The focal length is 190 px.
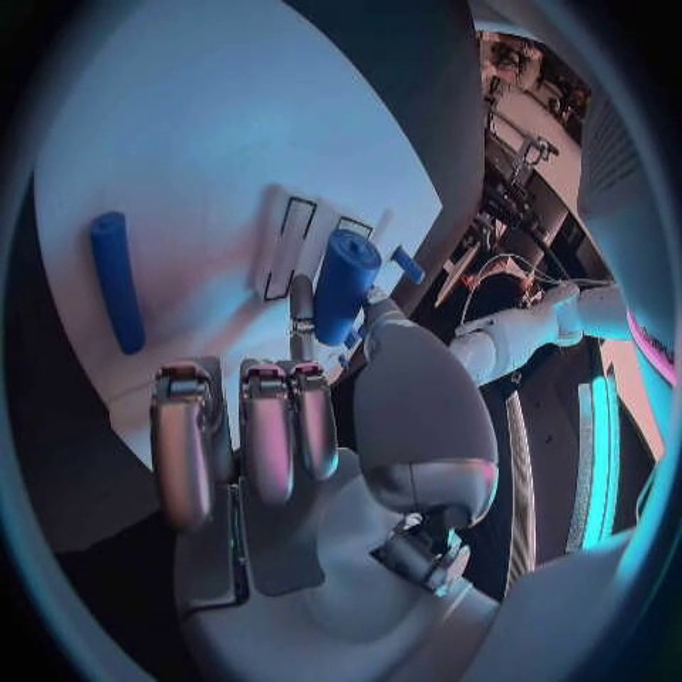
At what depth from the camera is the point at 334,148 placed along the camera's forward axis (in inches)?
3.50

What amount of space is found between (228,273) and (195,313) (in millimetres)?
27

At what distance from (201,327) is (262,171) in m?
0.081

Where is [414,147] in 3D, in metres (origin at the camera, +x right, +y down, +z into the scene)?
(0.068, -0.136, 0.126)

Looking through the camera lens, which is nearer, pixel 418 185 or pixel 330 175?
pixel 330 175

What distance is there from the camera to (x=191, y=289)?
0.273ft

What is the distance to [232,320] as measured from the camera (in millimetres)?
119

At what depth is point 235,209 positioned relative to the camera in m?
0.076

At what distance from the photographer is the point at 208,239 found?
0.248ft

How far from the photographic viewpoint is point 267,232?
98mm

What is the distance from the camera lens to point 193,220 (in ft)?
0.213

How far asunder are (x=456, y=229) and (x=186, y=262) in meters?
0.563

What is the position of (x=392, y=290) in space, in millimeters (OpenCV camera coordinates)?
(106, -76, 344)

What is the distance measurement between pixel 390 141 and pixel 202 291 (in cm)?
14.9

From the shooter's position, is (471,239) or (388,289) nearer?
(388,289)

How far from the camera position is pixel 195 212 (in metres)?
0.063
